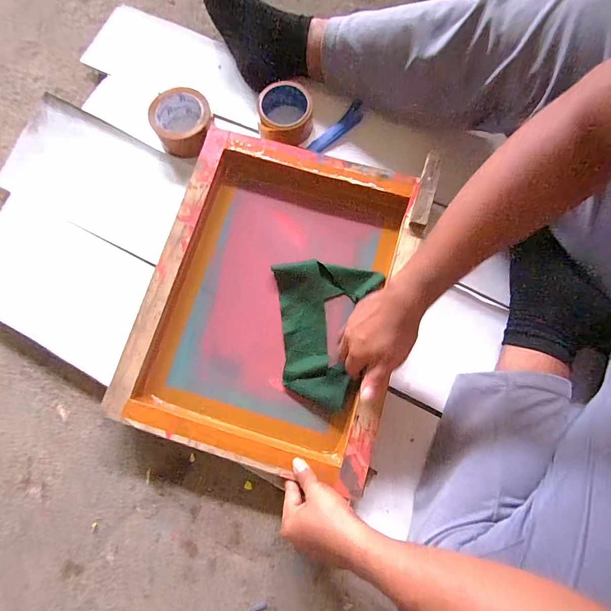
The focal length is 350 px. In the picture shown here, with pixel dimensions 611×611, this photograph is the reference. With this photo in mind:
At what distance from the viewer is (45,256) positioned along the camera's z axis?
57.1cm

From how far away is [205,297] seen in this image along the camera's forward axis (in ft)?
1.771

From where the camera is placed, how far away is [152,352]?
0.505 meters

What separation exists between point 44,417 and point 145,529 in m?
0.230

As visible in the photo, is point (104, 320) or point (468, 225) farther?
point (104, 320)

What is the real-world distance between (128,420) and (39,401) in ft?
0.609

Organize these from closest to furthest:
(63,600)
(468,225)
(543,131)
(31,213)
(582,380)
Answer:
(543,131)
(468,225)
(582,380)
(63,600)
(31,213)

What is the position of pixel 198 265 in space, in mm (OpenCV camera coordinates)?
(-164, -61, 543)

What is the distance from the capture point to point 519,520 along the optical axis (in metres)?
0.381

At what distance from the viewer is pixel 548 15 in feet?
1.324

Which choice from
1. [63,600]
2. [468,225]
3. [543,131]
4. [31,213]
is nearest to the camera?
[543,131]

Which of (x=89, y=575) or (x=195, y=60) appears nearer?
(x=89, y=575)

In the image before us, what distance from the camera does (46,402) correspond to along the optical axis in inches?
21.55

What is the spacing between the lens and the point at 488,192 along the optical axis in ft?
1.209

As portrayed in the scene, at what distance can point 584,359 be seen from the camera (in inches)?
17.62

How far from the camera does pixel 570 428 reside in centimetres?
43.5

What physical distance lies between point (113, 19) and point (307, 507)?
863mm

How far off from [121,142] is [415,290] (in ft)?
1.788

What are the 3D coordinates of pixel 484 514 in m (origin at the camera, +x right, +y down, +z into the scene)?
(0.199, 0.232, 0.392)

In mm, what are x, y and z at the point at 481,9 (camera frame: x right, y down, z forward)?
(217, -366, 437)

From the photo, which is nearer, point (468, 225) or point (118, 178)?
point (468, 225)

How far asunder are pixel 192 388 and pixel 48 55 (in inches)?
27.93

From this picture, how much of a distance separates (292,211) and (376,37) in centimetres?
27.8
